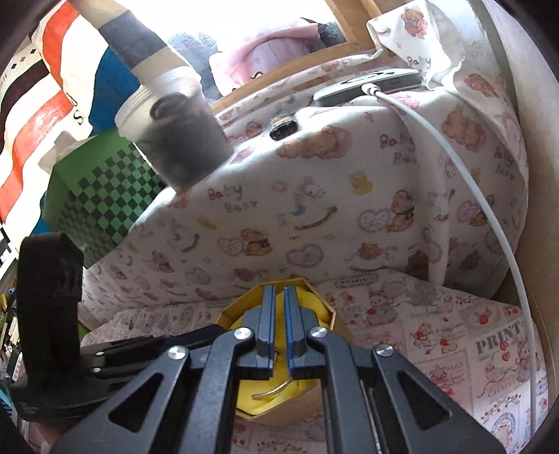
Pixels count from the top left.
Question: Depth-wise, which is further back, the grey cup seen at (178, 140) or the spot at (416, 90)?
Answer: the grey cup seen at (178, 140)

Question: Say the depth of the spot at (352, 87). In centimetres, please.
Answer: roughly 12.8cm

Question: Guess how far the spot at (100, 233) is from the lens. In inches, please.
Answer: roughly 7.3in

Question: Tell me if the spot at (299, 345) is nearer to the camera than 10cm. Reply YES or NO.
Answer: YES

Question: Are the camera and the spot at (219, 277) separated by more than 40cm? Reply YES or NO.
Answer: NO

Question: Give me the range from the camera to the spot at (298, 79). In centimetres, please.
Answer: roughly 18.8cm

